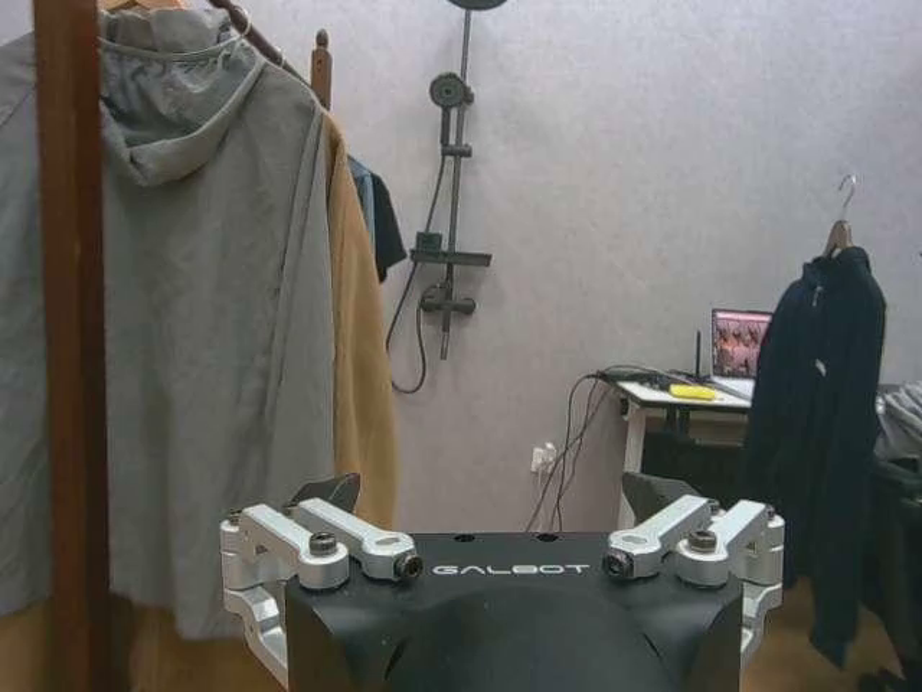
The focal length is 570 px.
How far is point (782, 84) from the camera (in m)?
1.973
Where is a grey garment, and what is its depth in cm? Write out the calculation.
Position in the image: (901, 418)
Edges: (898, 389), (898, 457)
Size in pixels = 457 - 389 = 68 px
True size ≈ 13.3 cm
Depth = focal length × true size / size in pixels = 570 × 13.3 / 68 = 111.5 cm
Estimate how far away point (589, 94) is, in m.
1.977
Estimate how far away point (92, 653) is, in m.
0.610
